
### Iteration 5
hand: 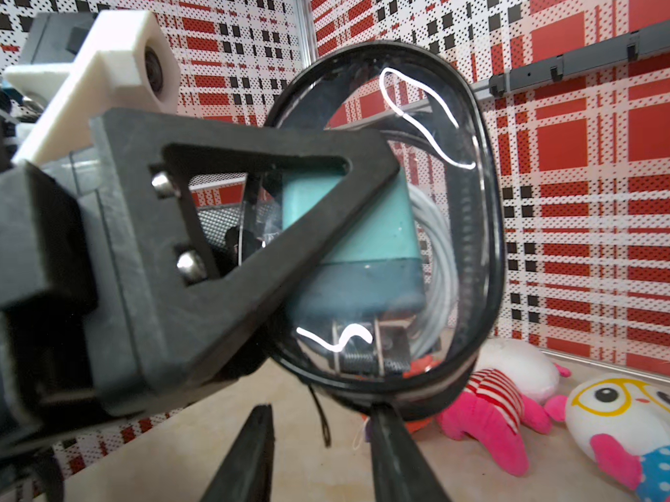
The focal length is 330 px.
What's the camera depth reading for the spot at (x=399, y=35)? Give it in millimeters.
about 682 mm

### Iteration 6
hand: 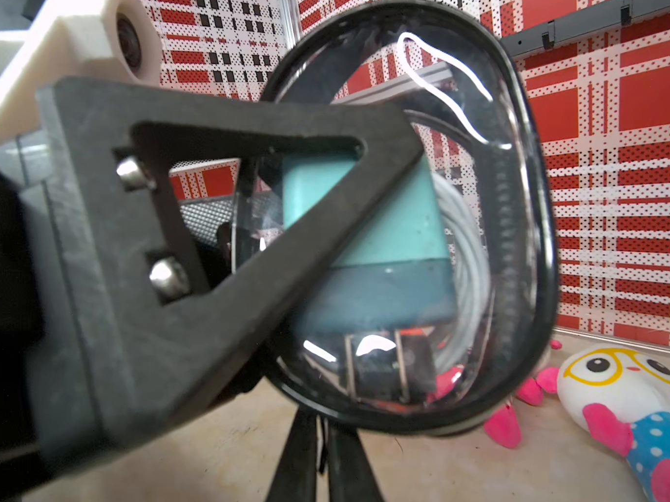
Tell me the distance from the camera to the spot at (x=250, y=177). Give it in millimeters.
about 89 mm
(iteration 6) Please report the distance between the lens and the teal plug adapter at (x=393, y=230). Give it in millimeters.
about 83 mm
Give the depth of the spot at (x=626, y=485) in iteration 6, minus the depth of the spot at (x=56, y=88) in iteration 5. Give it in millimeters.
229 mm

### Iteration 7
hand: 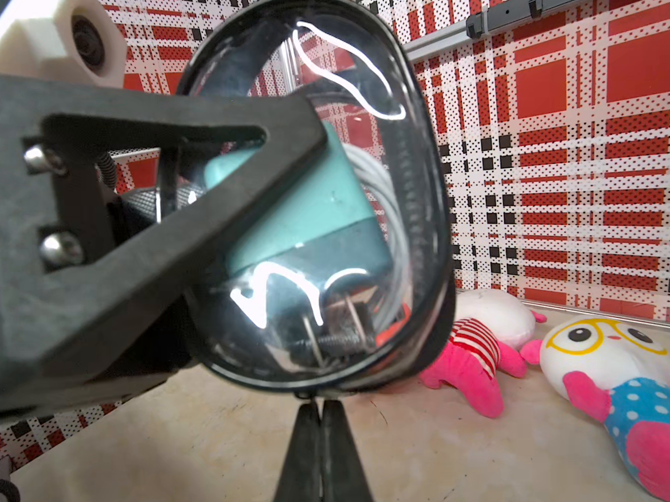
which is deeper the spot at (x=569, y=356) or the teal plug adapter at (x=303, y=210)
the spot at (x=569, y=356)
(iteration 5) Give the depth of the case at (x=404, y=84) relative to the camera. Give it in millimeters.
about 109 mm
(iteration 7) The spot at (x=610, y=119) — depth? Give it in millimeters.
about 499 mm
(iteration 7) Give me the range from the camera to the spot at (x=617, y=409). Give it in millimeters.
about 328 mm
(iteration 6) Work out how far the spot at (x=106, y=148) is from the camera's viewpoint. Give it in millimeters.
about 61 mm
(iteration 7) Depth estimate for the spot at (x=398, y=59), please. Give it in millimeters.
about 83 mm
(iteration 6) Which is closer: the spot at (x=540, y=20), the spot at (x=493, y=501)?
the spot at (x=493, y=501)
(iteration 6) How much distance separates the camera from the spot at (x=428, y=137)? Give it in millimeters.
about 93 mm
